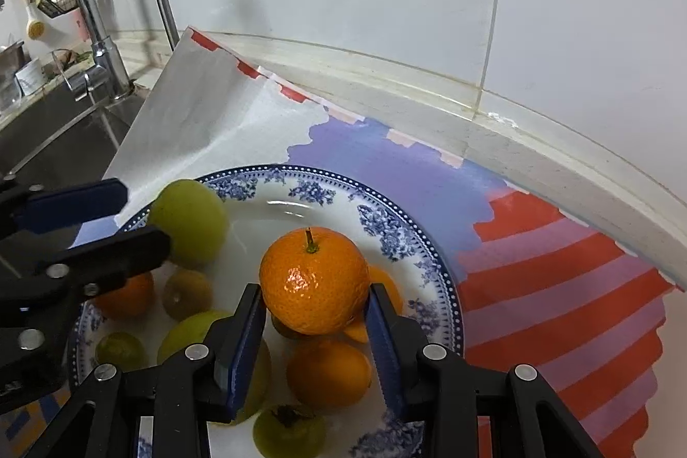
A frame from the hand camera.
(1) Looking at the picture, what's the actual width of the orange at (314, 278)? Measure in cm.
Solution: 3.8 cm.
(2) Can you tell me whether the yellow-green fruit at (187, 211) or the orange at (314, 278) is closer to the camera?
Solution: The orange.
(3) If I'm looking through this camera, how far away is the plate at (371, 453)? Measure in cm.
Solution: 10.1 cm.
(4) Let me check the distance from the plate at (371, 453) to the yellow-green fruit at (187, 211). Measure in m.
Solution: 0.145 m.
